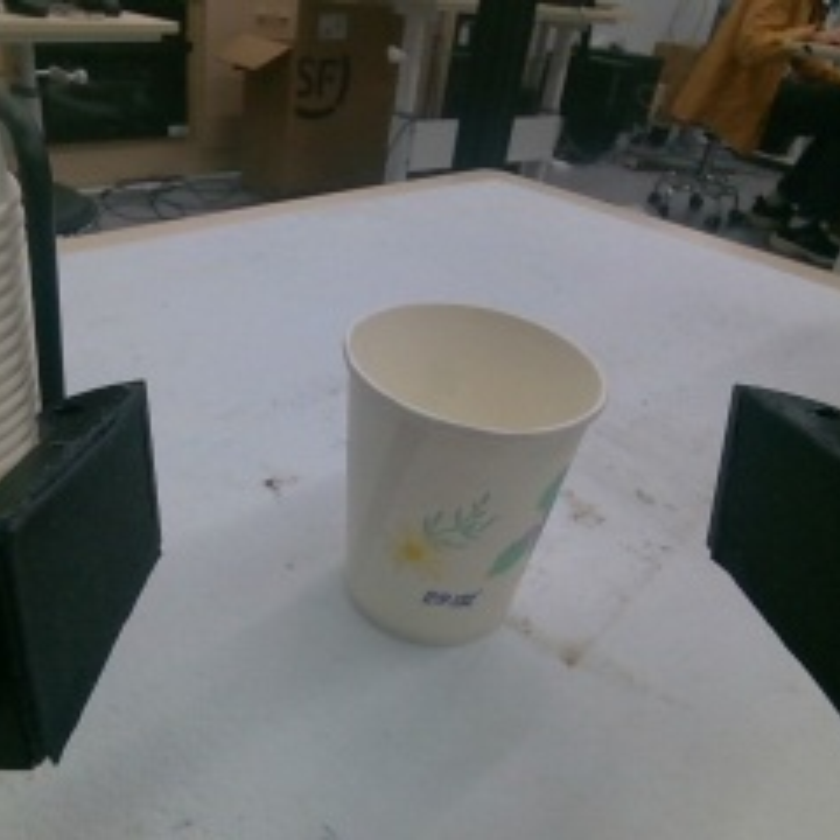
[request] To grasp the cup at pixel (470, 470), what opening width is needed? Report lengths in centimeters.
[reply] 5.8 cm
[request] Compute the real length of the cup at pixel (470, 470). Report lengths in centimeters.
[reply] 9.8 cm
